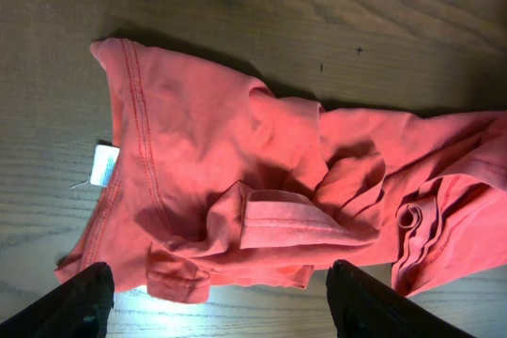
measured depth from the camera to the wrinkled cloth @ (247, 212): 219mm
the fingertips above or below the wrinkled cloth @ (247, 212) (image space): Below
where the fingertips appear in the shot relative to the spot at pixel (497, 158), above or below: Below
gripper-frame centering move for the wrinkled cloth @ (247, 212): 19mm right, 52mm down
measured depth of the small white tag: 233mm
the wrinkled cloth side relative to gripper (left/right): Right
